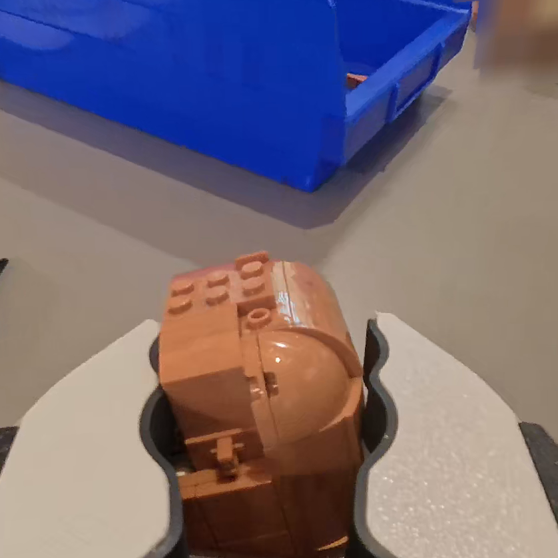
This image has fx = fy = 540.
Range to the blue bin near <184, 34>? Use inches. It's roughly 11.6 inches from the lens.
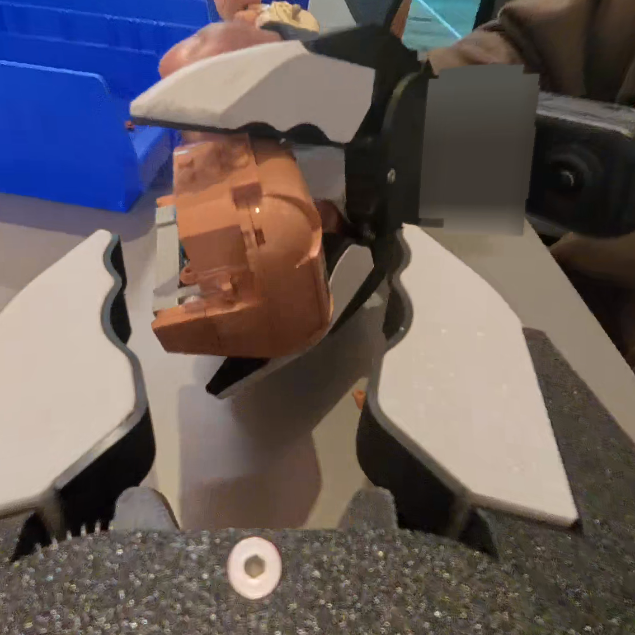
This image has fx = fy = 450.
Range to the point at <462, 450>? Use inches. It's roughly 2.9 inches from the lens.
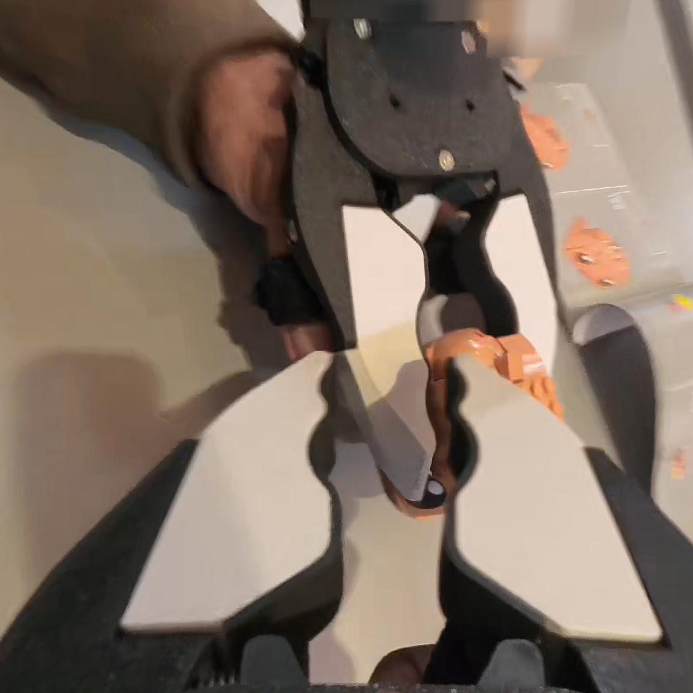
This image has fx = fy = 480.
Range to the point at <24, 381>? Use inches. It's roughly 7.9 inches from the lens.
